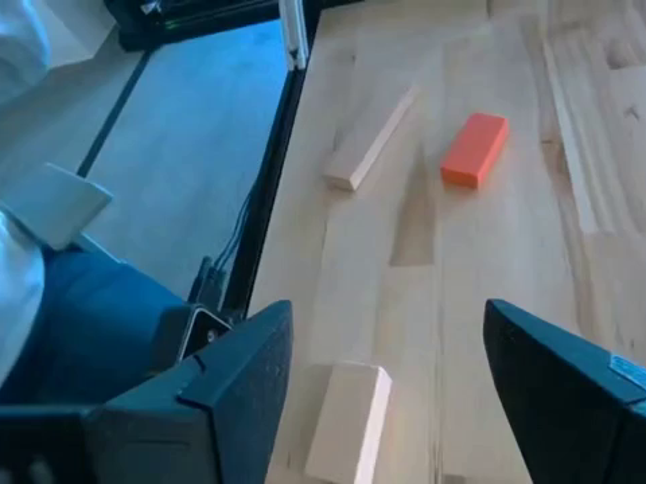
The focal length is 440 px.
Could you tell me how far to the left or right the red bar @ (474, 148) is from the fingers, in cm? Right 7.9 centimeters
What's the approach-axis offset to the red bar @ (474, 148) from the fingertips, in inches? About 9.1 inches
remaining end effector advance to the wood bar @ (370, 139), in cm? About 27.6 centimeters
